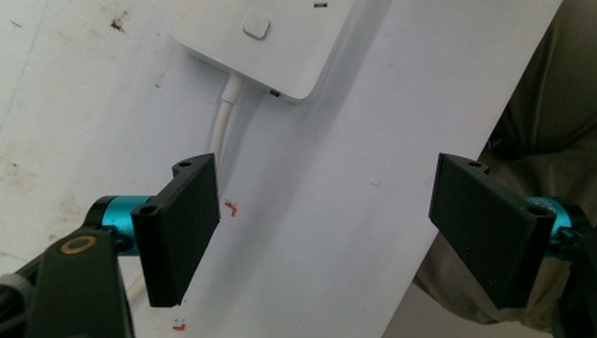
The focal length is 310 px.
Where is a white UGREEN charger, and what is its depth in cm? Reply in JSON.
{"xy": [266, 38], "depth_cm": 16.9}
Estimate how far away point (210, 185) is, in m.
0.10
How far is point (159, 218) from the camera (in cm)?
7.0
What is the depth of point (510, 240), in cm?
7.2
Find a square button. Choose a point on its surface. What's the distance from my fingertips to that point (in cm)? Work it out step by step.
Where the fingertips would meet: pixel (325, 174), depth: about 11.2 cm
Square button: pixel (255, 20), depth: about 16.7 cm
Forward = object depth - fingertip depth = 16.7 - 11.2 = 5.5 cm
Right of the fingertips: about -3.3 cm
Down from the fingertips: about -8.3 cm
Distance = sqrt(forward^2 + right^2 + down^2) = sqrt(5.5^2 + (-3.3)^2 + (-8.3)^2) = 10.5 cm
